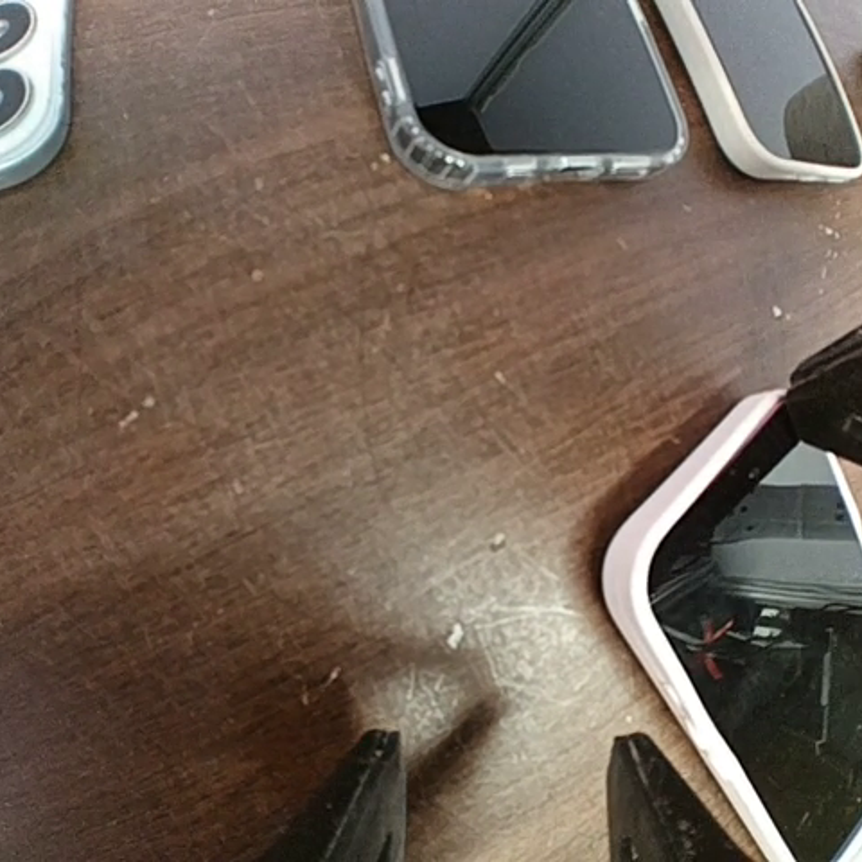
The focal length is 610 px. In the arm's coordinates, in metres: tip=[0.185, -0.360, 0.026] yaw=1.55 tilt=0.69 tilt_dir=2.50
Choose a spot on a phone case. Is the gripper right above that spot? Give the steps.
Phone case: pixel (442, 166)
Spot straight below the gripper: (468, 732)
Gap right in the image ≈ -0.011 m
Gap up in the image ≈ 0.108 m
Image right, in the arm's axes = (cos(yaw), sin(yaw)) = (cos(1.55), sin(1.55)) = (0.021, 1.000)
Image up, in the arm's axes = (-sin(yaw), cos(yaw)) = (-1.000, 0.021)
Move = gap right · image right + gap up · image up = -0.011 · (0.021, 1.000) + 0.108 · (-1.000, 0.021) = (-0.108, -0.009) m
Goal = tip + move = (0.185, -0.360) + (-0.108, -0.009) = (0.077, -0.369) m
Distance to move = √((-0.108)² + (-0.009)²) = 0.108 m
Lined up (within 0.02 m)? 0.108 ≥ 0.02, so no
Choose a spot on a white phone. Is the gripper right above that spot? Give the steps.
White phone: pixel (758, 61)
Spot straight below the gripper: (468, 732)
Gap right in the image ≈ 0.085 m
Gap up in the image ≈ 0.178 m
Image right, in the arm's axes = (cos(yaw), sin(yaw)) = (cos(1.55), sin(1.55)) = (0.021, 1.000)
Image up, in the arm's axes = (-sin(yaw), cos(yaw)) = (-1.000, 0.021)
Move = gap right · image right + gap up · image up = 0.085 · (0.021, 1.000) + 0.178 · (-1.000, 0.021) = (-0.176, 0.089) m
Goal = tip + move = (0.185, -0.360) + (-0.176, 0.089) = (0.009, -0.271) m
Distance to move = √((-0.176)² + 0.089²) = 0.197 m
Lined up (within 0.02 m)? 0.197 ≥ 0.02, so no
